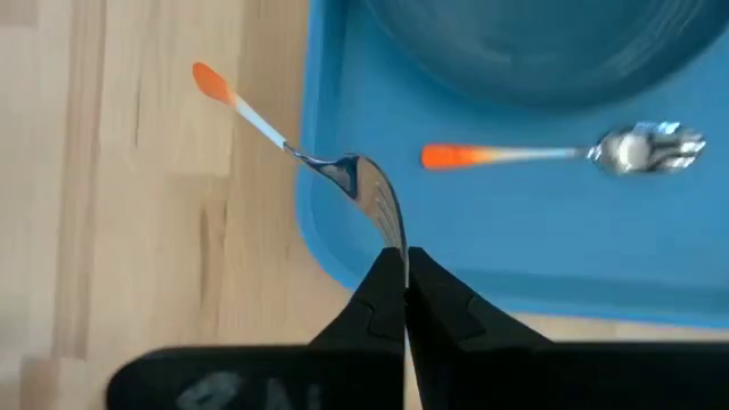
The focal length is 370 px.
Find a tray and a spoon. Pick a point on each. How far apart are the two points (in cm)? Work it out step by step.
Tray: pixel (573, 240), depth ≈ 25.3 cm
Spoon: pixel (652, 147), depth ≈ 23.5 cm
Difference across the image ≈ 7.4 cm
Depth difference = 25.3 − 23.5 = 1.8 cm
Total distance = √(difference across the image² + depth difference²) = √(7.4² + 1.8²) = 7.6 cm
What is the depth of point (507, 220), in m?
0.25
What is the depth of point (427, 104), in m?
0.25
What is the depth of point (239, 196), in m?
0.25
